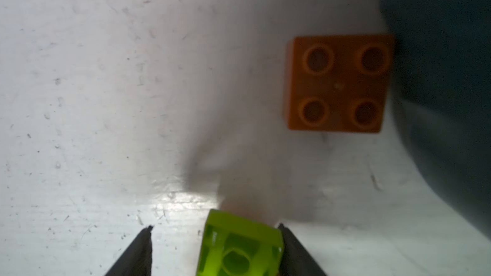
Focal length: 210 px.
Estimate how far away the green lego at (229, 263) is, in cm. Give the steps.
True size ≈ 3.3 cm
Endpoints: (199, 258), (277, 273)
Apparent size = √((277 - 199)² + (273 - 258)²) = 79 px
Depth = focal length · true size / apparent size = 210 · 3.3 / 79 = 8.8 cm
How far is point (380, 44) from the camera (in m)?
0.066
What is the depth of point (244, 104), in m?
0.100
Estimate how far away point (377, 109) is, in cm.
6.9
